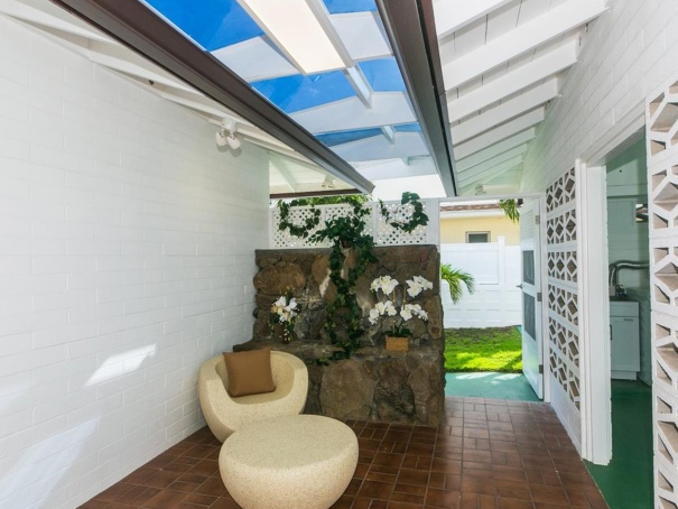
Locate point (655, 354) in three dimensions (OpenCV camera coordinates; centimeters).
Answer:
(145, 46, 192)

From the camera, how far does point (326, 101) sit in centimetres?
285

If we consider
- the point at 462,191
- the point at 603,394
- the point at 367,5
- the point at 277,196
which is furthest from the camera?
the point at 462,191

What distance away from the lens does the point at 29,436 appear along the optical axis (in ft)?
8.04

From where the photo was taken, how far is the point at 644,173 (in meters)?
5.05

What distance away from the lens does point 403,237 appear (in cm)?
488

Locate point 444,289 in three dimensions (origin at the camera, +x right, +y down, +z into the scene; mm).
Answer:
(2220, 740, 8851)

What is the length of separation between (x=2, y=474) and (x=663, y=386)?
333 centimetres

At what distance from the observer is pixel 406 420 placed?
13.4 feet

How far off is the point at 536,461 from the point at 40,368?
348 centimetres

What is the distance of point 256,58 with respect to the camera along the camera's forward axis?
6.96 feet

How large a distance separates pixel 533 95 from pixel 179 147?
10.5 ft

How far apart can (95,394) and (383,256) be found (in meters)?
3.03

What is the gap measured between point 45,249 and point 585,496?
147 inches

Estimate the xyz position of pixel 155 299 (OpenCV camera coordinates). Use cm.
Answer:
(-148, 37, 345)

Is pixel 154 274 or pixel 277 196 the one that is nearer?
pixel 154 274

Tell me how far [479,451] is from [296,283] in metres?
2.55

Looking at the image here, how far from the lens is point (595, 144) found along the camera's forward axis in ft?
9.03

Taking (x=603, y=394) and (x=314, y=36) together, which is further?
(x=603, y=394)

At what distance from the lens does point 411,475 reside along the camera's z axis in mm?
3084

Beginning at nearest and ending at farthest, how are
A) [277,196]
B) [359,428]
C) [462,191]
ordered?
[359,428], [277,196], [462,191]

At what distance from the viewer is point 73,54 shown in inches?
109

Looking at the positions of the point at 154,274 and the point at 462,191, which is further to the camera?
the point at 462,191
